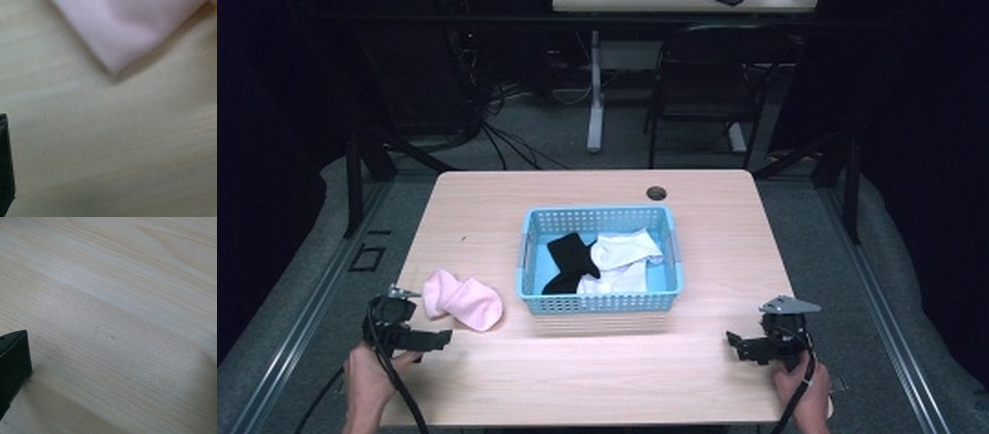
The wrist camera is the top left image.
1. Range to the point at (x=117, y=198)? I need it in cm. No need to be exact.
12 centimetres.
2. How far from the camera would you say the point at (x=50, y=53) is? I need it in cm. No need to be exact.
14 centimetres.
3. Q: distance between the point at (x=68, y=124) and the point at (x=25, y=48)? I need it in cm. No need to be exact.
3 centimetres.
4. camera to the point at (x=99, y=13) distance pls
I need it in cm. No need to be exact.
14 centimetres.
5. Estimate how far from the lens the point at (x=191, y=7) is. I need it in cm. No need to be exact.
13 centimetres.
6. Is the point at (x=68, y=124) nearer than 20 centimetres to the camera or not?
Yes.
